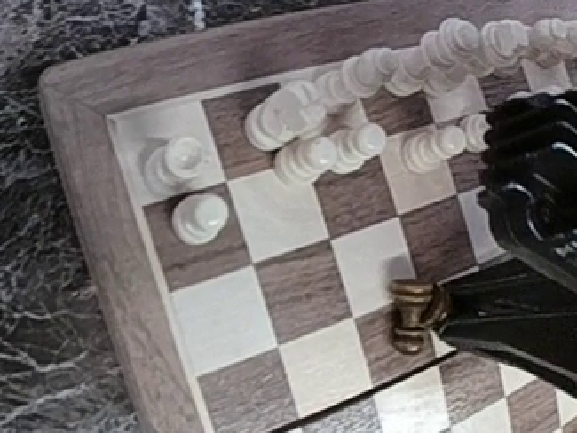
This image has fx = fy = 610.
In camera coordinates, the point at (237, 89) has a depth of 21.4 centimeters.
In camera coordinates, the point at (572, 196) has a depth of 10.8 centimeters.
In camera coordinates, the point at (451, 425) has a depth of 23.3 centimeters.
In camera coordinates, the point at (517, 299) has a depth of 19.8 centimeters.
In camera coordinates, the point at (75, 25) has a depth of 21.9 centimeters.
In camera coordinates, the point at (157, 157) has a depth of 19.5 centimeters.
